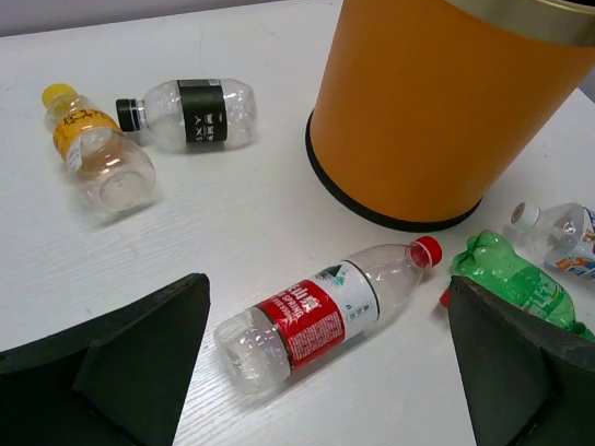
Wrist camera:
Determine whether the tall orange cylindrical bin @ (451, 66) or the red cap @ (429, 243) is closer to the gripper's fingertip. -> The closer one is the tall orange cylindrical bin.
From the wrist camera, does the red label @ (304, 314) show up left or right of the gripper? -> From what I can see, left.
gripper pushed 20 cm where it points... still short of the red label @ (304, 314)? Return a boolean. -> False
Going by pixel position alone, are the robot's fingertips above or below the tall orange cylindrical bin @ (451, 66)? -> The robot's fingertips appear below the tall orange cylindrical bin @ (451, 66) in the picture.
